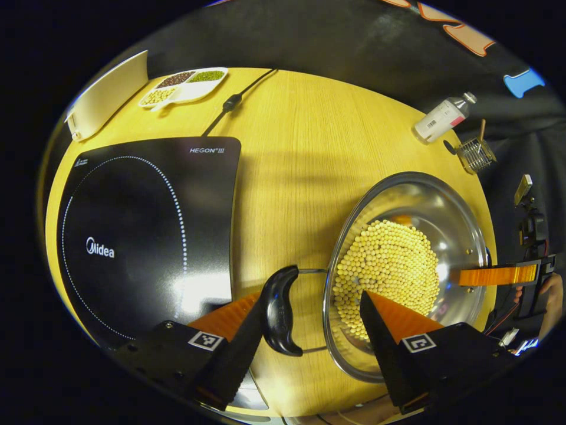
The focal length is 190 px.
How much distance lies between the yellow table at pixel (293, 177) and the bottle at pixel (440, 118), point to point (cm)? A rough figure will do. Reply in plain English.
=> Roughly 31 centimetres.
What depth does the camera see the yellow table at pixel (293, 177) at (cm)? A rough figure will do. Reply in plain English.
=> About 22 centimetres.
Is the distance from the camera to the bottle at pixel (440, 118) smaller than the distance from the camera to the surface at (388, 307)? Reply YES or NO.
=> NO
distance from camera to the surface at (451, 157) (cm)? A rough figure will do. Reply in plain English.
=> 31 centimetres.
